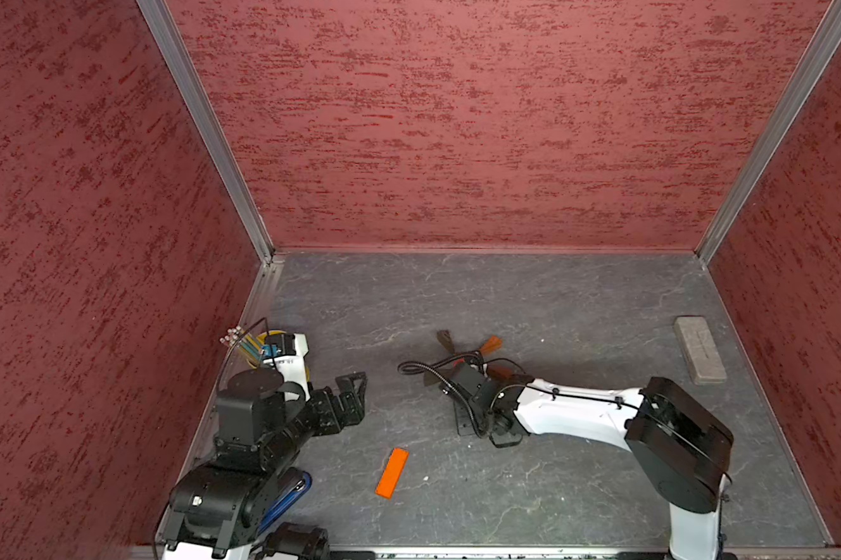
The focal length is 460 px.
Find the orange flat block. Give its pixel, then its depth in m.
(396, 462), 0.872 m
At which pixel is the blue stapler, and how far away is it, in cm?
(275, 514), 80.7 cm
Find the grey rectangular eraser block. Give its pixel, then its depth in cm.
(693, 331), 103.7 cm
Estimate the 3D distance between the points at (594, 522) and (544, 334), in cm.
40.7
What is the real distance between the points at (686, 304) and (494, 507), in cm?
68.1
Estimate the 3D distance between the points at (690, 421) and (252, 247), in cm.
111.1
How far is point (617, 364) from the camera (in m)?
1.020
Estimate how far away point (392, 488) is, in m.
0.838
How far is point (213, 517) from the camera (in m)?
0.438
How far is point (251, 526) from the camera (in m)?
0.466
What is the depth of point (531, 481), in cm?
85.8
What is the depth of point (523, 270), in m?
1.200
